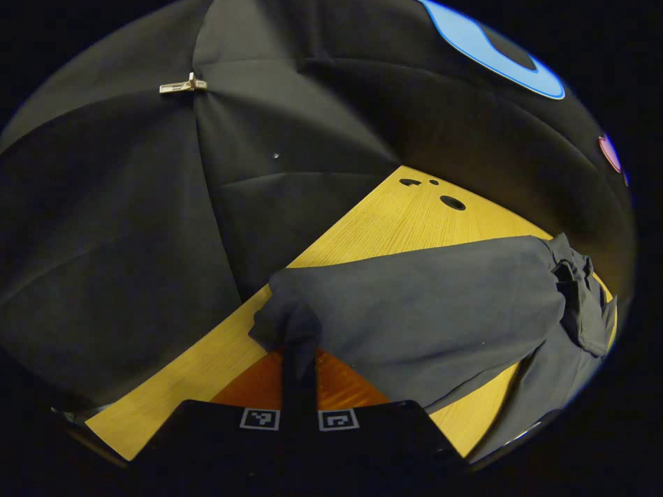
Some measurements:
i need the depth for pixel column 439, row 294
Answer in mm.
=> 203
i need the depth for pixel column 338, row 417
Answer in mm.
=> 62
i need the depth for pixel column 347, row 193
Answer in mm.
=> 551
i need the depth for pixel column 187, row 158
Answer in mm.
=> 333
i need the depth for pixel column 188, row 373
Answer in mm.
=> 110
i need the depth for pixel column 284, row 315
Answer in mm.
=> 162
